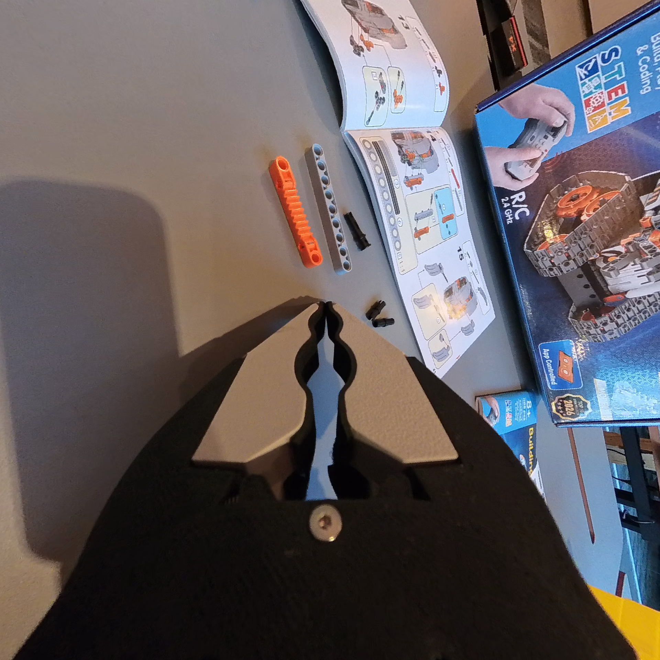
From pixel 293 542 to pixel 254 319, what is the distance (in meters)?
0.10

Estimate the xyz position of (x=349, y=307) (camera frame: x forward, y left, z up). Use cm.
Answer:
(16.8, -1.2, 1.3)

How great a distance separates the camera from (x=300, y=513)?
0.05 meters

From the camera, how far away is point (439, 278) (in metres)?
0.22

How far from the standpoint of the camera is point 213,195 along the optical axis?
12.4 centimetres

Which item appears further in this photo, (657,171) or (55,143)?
(657,171)

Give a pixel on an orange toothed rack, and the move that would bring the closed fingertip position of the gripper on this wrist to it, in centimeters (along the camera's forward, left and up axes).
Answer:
[295, 212], offset (-1.0, 1.6, 4.7)

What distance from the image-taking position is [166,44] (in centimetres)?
11.7

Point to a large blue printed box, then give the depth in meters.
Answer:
(589,250), 0.234 meters

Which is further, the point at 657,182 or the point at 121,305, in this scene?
the point at 657,182

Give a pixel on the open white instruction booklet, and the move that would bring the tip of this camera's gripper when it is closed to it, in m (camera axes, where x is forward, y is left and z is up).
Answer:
(410, 214), offset (0.046, -0.060, 0.070)

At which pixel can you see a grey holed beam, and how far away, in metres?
[330,209], 0.160 metres

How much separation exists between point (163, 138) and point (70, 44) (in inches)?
1.43

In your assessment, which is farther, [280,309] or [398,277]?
[398,277]

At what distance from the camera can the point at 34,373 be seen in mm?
88

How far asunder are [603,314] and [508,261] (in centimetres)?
9.0

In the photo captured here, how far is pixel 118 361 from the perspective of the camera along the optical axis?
0.10 meters

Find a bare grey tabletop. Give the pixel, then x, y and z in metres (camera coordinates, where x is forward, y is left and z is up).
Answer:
[143, 107], at (0.111, 0.075, 0.089)

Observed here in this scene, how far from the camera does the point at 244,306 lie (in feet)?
0.42

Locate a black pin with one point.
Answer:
[356,231]

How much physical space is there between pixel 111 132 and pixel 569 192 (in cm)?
30.8

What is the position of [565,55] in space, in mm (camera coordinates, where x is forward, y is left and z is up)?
(205, -174, 203)

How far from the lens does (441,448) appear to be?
6.7 centimetres
